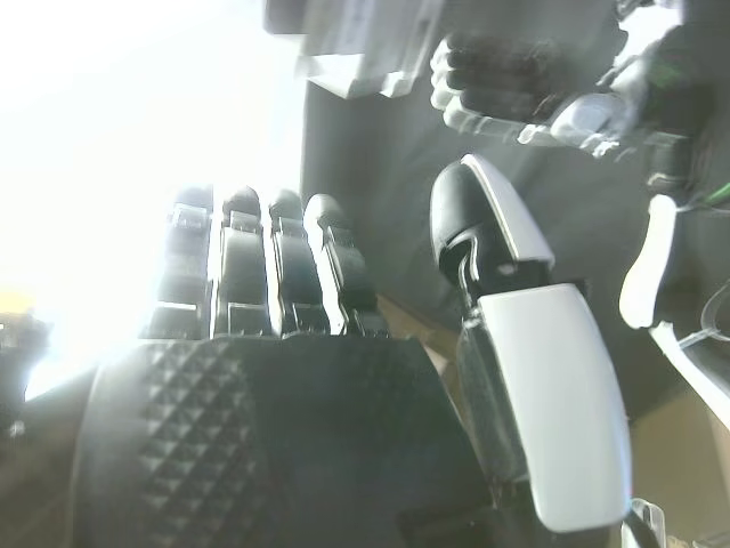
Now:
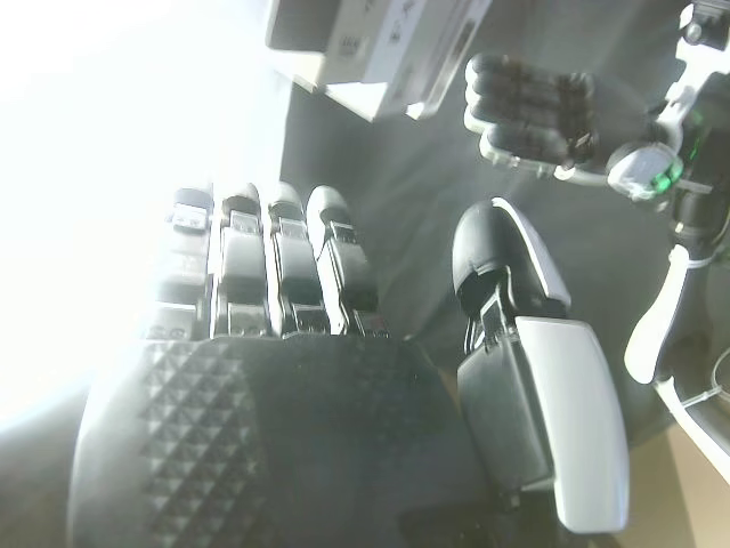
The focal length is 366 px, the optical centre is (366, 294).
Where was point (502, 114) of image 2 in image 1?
[471, 81]
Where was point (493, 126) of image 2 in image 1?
[463, 91]
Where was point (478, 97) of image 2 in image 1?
[451, 69]
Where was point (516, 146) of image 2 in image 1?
[485, 108]
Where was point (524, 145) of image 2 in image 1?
[492, 107]
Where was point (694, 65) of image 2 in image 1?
[648, 25]
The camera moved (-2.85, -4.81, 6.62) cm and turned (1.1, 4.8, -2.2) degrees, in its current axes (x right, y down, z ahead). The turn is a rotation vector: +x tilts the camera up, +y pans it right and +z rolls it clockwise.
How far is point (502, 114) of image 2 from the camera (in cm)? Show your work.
Same point in image 1: (471, 81)
Lens distortion: small
Without the rotation = (471, 81) rotated by (-1.1, -4.8, 2.2) degrees = (445, 98)
Parallax in x = 445 − 502 = -57 px
Pixels from centre = 445 − 366 = 79 px
Depth = (focal length × move right − pixels from centre × move ahead) / parallax = (366 × (-2.85) − 79 × 6.62) / (-57) = (-1043.1 − 522.98) / (-57) = -1566.08 / (-57) = 27.5 cm
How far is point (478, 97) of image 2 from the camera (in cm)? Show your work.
Same point in image 1: (451, 69)
Lens distortion: small
Without the rotation = (451, 69) rotated by (-1.1, -4.8, 2.2) degrees = (427, 85)
Parallax in x = 427 − 478 = -51 px
Pixels from centre = 427 − 366 = 61 px
Depth = (focal length × move right − pixels from centre × move ahead) / parallax = (366 × (-2.85) − 61 × 6.62) / (-51) = (-1043.1 − 403.82) / (-51) = -1446.92 / (-51) = 28.4 cm
